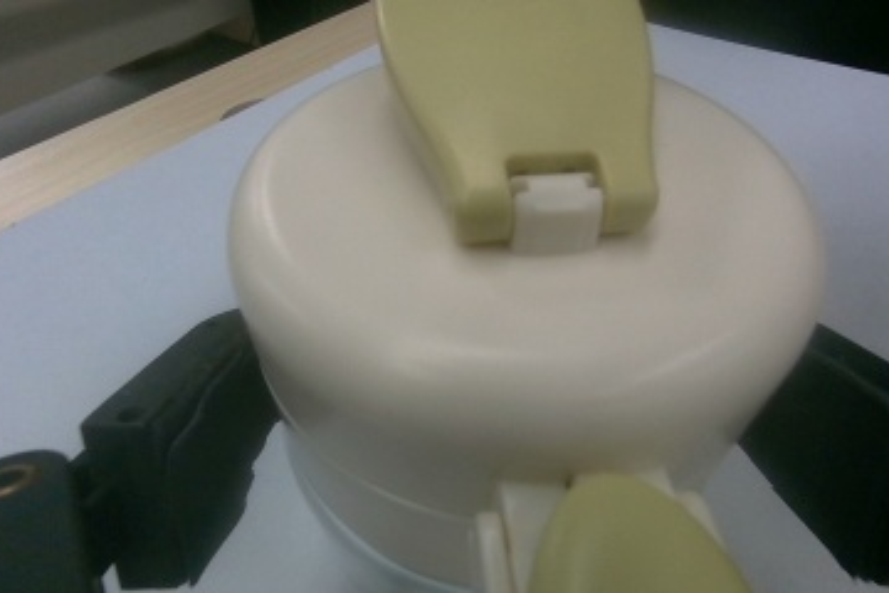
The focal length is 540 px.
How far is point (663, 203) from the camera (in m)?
0.07
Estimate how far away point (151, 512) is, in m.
0.07
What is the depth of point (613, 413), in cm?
5.1
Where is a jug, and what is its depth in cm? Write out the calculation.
Position in the image: (524, 243)
Edge pixels: (240, 296), (818, 296)
Size in pixels = 818 − 240 = 578 px
True size ≈ 6.5 cm
Depth = focal length × true size / size in pixels = 540 × 6.5 / 578 = 6.1 cm
